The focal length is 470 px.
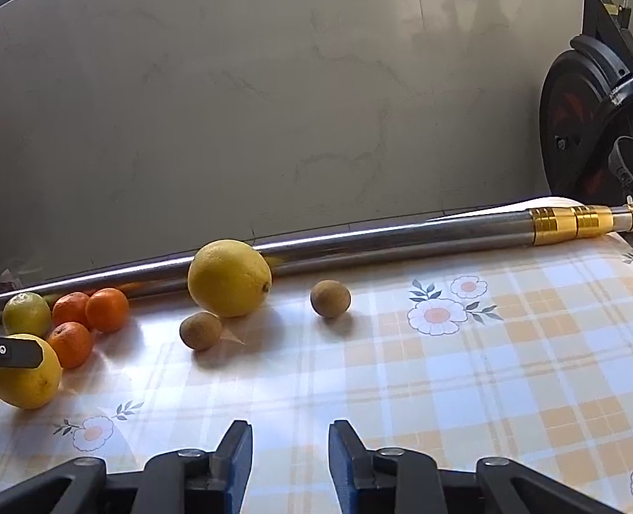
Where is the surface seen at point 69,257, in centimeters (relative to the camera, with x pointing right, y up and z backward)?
(-81.0, 1.5, -141.8)

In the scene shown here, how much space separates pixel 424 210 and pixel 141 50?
0.908 metres

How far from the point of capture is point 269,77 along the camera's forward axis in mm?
1169

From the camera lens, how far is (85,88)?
115.3 centimetres

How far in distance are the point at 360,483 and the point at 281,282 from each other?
0.275 metres

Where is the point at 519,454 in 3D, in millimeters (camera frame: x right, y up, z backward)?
(98, -91, -197)

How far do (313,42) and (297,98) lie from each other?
156 millimetres

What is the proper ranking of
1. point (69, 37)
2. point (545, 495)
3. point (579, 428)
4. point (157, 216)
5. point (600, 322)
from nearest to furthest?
point (545, 495), point (579, 428), point (600, 322), point (69, 37), point (157, 216)

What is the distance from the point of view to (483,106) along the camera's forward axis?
3.964 feet

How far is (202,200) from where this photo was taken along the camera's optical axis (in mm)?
1344

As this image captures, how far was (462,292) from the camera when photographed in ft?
1.021

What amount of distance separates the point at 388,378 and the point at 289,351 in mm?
67

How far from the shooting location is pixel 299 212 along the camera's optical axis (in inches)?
53.89

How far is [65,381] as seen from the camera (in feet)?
1.001

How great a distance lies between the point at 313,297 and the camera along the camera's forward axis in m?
0.308

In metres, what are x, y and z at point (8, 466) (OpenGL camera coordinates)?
(-0.200, -0.131, -0.239)

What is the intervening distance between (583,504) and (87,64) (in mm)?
1373

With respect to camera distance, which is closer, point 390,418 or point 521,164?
point 390,418

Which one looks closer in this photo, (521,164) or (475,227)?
(475,227)

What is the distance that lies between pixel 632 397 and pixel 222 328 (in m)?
0.266

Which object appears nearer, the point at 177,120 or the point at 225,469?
the point at 225,469

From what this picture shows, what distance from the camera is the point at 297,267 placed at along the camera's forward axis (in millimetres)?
358

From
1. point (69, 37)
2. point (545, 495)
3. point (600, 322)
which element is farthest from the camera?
point (69, 37)
